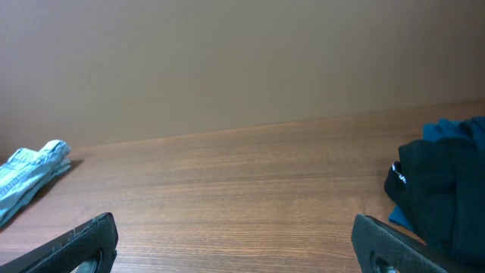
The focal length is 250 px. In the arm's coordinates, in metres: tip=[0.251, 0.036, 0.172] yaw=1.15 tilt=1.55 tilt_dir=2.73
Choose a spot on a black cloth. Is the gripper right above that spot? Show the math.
Black cloth: at (440, 196)
Where the gripper would land: below the picture
Offset right in the picture ≈ 0.203 m
Offset up in the picture ≈ 0.153 m
Picture right, in the arm's axes = (cos(yaw), sin(yaw)) = (cos(1.15), sin(1.15)) = (0.408, 0.913)
Picture up, in the arm's axes = (-sin(yaw), cos(yaw)) = (-0.913, 0.408)
Move = offset right * picture right + offset up * picture up = 0.203 * (0.408, 0.913) + 0.153 * (-0.913, 0.408) = (-0.057, 0.248) m
Target = tip + move = (0.251, 0.036) + (-0.057, 0.248) = (0.194, 0.284) m
Length of the move = sqrt((-0.057)^2 + 0.248^2) = 0.254 m
Lined up (within 0.02 m)? 0.254 >= 0.02, so no
